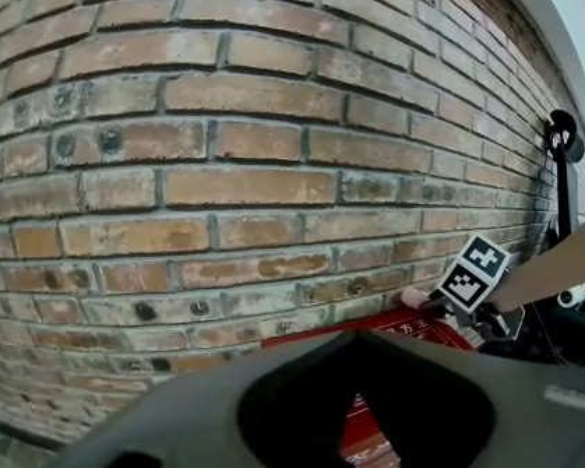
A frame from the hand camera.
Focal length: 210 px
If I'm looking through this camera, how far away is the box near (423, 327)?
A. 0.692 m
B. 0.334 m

B

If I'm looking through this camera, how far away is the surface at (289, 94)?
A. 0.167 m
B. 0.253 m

B

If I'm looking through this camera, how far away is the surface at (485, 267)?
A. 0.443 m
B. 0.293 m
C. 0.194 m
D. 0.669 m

C

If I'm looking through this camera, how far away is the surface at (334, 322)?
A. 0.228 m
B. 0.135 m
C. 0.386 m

C

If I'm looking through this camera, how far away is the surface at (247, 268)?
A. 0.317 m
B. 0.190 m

A

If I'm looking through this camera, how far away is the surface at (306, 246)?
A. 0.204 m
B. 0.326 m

B

